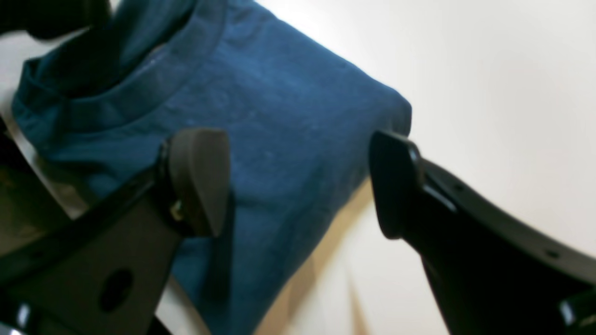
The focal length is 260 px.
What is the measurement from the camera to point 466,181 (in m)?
0.193

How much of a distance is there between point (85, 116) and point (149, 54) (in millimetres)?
58

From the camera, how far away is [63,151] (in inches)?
5.58

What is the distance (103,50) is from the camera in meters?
0.174

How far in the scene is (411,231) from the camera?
0.080 m

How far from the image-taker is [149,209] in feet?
0.231

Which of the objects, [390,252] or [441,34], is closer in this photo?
[390,252]

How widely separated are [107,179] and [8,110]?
0.123 meters

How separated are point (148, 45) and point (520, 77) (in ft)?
0.981

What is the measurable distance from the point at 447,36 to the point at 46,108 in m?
0.296

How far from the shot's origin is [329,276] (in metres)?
0.171

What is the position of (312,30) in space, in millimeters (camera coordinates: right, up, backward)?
(12, 115, -213)

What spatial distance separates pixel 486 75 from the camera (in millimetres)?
216

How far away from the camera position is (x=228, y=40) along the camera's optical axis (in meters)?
0.164

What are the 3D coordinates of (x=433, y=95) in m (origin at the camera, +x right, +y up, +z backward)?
(0.110, 0.059, -0.208)

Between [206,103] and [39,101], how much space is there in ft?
0.306

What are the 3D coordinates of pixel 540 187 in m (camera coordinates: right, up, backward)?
(0.188, -0.015, -0.196)

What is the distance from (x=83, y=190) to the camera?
15.7 cm

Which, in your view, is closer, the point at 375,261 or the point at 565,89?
the point at 375,261

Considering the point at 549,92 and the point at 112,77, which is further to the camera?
the point at 549,92

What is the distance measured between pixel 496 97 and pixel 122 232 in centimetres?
26.6
